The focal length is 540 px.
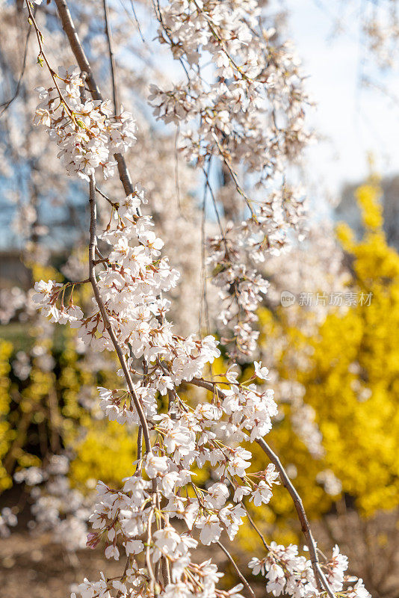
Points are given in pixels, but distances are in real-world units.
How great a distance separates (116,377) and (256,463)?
147 cm

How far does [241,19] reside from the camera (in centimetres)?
128

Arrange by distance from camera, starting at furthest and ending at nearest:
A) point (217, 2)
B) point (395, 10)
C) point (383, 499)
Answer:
point (383, 499)
point (395, 10)
point (217, 2)

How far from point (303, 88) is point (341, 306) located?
2558mm

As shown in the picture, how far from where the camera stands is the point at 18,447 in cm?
500

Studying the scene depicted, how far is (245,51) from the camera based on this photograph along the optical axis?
1.09 meters

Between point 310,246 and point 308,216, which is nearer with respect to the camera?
point 308,216

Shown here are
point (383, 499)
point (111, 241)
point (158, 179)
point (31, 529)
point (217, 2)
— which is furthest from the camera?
point (31, 529)

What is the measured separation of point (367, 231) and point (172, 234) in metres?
1.47

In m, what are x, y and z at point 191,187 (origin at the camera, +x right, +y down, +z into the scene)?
(-0.07, -0.97, 4.76)

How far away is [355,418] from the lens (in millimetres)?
3289

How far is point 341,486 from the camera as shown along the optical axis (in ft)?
11.1

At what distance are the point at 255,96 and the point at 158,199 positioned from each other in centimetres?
293

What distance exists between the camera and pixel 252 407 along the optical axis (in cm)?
84

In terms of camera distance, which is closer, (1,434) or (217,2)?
(217,2)

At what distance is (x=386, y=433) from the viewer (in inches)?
135

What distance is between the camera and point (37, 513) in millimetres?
4227

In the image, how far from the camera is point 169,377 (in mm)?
800

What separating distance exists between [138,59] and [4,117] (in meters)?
0.94

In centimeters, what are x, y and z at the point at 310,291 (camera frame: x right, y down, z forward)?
(75, -5, 367)

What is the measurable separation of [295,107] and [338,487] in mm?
2652

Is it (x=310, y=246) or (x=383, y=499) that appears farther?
(x=310, y=246)

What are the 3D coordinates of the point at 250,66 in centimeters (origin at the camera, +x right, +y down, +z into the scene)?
(10, -43, 101)
